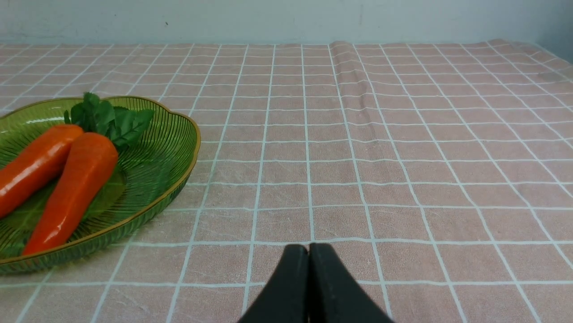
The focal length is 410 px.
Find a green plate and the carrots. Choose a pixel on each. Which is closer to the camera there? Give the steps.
Green plate: at (170, 152), depth ~ 40.0 cm
Carrots: at (33, 166), depth ~ 33.3 cm
Depths: 33.3 < 40.0
Closer to the camera: carrots
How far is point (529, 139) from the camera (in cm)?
44.6
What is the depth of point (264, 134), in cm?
44.7
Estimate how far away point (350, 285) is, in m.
0.090
